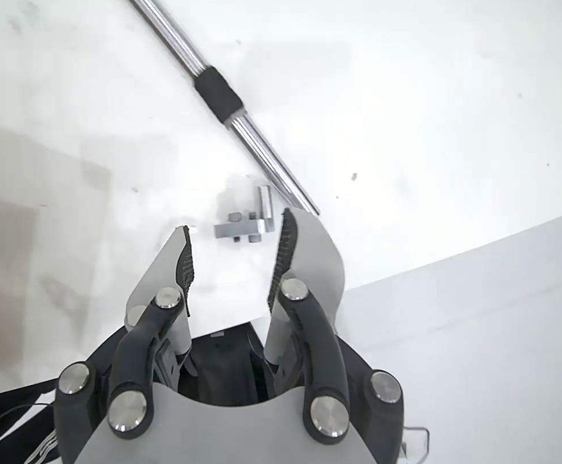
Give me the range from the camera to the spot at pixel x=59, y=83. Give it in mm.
167
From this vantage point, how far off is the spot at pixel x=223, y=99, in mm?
167
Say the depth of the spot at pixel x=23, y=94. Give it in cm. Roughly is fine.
17
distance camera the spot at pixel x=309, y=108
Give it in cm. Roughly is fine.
19
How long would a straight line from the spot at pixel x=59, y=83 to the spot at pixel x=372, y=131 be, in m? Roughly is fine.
0.22
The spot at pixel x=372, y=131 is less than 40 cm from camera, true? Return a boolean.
true
